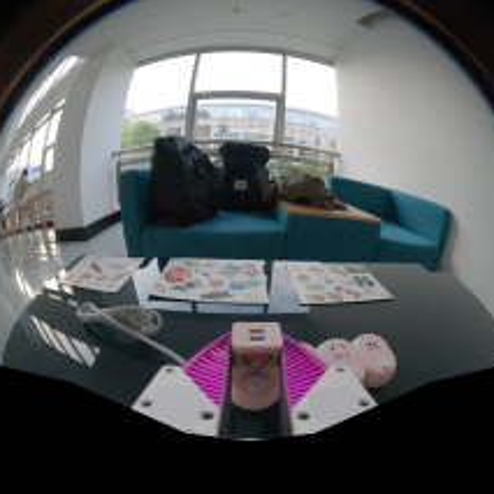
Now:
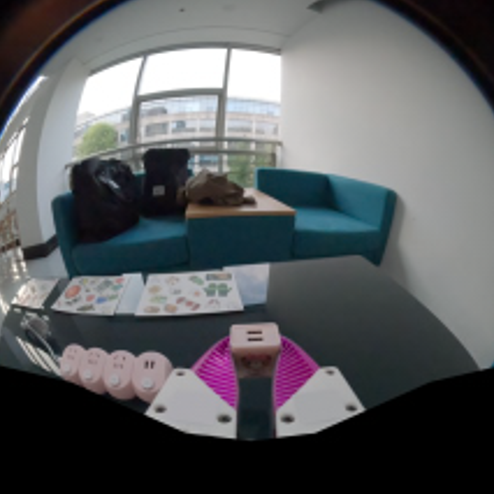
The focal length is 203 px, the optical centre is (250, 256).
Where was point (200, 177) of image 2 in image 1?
[297, 176]
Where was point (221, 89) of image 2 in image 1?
[280, 95]
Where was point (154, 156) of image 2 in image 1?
[234, 150]
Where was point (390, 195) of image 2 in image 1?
[447, 214]
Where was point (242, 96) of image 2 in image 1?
[300, 104]
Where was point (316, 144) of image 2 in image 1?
[377, 159]
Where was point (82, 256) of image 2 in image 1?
[154, 240]
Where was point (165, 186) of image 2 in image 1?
[248, 181]
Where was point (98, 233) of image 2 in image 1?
[180, 217]
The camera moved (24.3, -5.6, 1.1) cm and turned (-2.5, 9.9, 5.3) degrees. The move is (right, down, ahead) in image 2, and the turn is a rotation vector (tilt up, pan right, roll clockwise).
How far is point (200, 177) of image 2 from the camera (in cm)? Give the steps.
Same point in image 1: (297, 176)
Lens distortion: too large to triangulate
Depth ~ 84.3 cm
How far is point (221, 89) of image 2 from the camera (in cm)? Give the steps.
Same point in image 1: (280, 95)
Lens distortion: too large to triangulate
Depth ~ 215.1 cm
